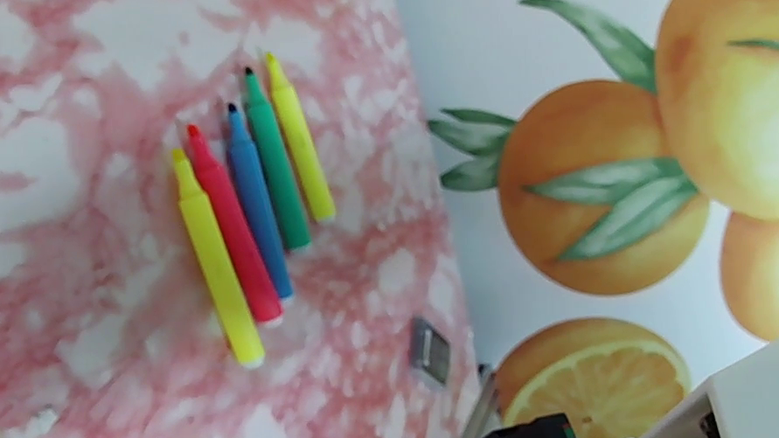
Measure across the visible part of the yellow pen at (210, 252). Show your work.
Real size ≈ 12.2 cm
Opposite edges: (173, 150), (253, 367)
Apparent size = √((253 - 173)² + (367 - 150)²) = 231 px
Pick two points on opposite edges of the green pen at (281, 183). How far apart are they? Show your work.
Real size ≈ 11.7 cm
Opposite edges: (248, 67), (300, 248)
Apparent size = √((300 - 248)² + (248 - 67)²) = 188 px
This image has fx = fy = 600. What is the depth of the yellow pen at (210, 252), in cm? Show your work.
Depth = focal length · real size / apparent size = 600 · 12.2 / 231 = 31.7 cm
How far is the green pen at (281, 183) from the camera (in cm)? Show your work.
Depth = focal length · real size / apparent size = 600 · 11.7 / 188 = 37.3 cm
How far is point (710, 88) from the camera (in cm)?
55.3
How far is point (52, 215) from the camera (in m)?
0.224
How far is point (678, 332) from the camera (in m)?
0.660
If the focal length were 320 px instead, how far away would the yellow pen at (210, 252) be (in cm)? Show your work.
Depth = focal length · real size / apparent size = 320 · 12.2 / 231 = 16.9 cm
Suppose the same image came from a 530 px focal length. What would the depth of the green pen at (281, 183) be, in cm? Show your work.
Depth = focal length · real size / apparent size = 530 · 11.7 / 188 = 33.0 cm
